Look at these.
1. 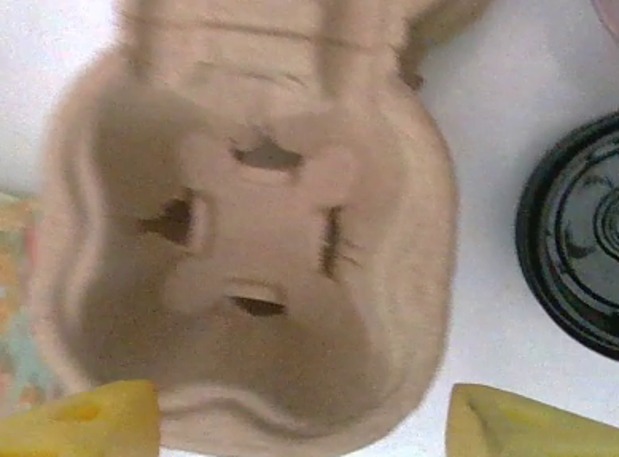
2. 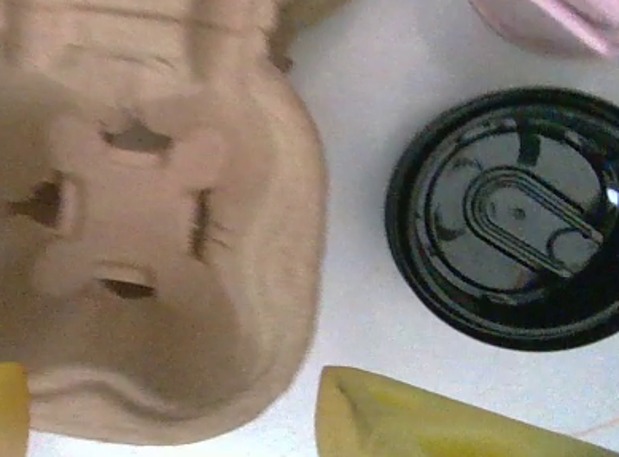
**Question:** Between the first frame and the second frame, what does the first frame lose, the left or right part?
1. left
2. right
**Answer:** 2

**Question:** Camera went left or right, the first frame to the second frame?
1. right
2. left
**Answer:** 1

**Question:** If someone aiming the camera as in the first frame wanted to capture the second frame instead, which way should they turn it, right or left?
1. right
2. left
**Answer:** 1

